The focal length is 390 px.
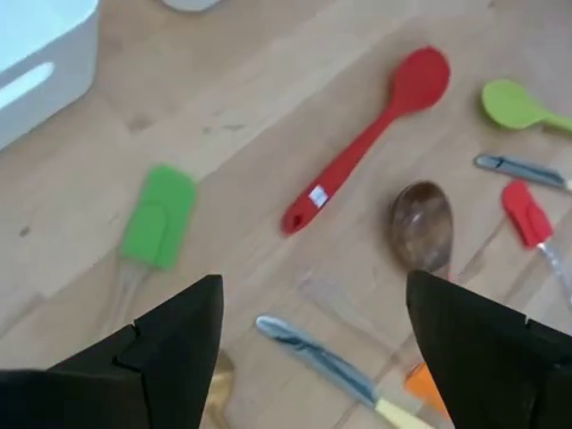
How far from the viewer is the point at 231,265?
25.3 cm

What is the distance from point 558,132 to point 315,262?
0.957 feet

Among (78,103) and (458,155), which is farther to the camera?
(458,155)

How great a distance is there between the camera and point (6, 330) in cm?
20.5

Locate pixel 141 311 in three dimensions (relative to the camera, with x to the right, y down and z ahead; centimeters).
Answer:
(-8.8, 5.9, 23.0)

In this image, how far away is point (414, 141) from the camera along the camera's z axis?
318mm

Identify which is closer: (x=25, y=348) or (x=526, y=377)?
(x=526, y=377)

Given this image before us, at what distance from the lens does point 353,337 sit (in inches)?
10.98

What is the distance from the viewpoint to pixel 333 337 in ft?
0.90

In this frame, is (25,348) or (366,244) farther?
(366,244)

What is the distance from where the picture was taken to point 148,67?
0.25 m

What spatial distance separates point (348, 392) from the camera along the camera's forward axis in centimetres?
27.2

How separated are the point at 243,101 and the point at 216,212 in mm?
80

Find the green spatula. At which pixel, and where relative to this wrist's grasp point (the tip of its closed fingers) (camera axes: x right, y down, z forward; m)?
(157,215), offset (-0.087, -0.020, 0.126)

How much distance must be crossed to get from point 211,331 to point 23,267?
0.18m

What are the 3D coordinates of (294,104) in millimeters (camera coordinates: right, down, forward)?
(6, -80, 282)

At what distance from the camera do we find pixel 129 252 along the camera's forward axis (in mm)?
228
